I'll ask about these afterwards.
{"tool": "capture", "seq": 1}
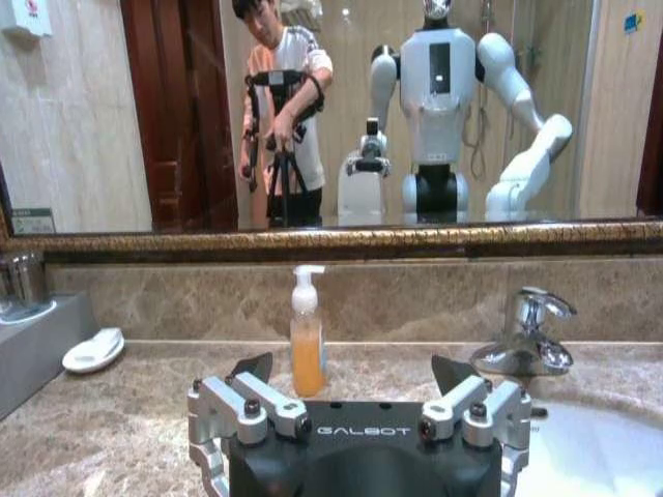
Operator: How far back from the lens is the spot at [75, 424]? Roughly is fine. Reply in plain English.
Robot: By my estimate, the spot at [75, 424] is 0.49 meters from the camera.
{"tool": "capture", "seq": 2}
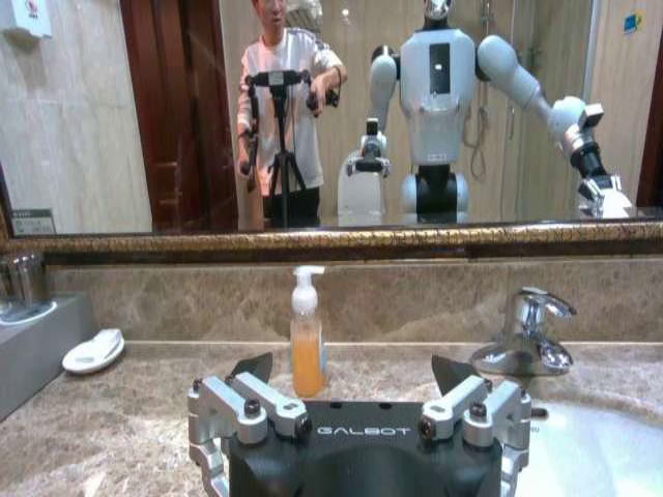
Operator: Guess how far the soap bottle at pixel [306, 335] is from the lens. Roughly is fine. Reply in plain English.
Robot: The soap bottle at pixel [306, 335] lies at roughly 0.52 meters from the camera.
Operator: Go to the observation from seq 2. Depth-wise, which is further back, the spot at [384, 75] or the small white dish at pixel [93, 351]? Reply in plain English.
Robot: Depth comparison of the spot at [384, 75] and the small white dish at pixel [93, 351]: the farther is the spot at [384, 75].
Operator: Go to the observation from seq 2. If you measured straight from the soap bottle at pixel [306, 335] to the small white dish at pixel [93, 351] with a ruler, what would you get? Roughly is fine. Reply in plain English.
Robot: From the soap bottle at pixel [306, 335] to the small white dish at pixel [93, 351] it is 0.40 meters.
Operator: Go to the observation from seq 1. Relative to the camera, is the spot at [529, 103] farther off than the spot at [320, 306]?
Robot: yes
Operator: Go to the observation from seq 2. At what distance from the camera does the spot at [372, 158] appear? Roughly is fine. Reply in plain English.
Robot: The spot at [372, 158] appears at a camera distance of 1.02 meters.
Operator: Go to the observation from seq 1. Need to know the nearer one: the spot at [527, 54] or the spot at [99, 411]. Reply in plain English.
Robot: Of the spot at [527, 54] and the spot at [99, 411], the shallower in depth is the spot at [99, 411].
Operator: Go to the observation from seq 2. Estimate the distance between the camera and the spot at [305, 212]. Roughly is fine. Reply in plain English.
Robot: The depth at the spot at [305, 212] is 1.61 meters.
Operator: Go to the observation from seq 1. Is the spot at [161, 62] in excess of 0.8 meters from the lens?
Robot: yes
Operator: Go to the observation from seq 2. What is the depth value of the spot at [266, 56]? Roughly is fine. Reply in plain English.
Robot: Relative to the camera, the spot at [266, 56] sits at a depth of 1.55 meters.
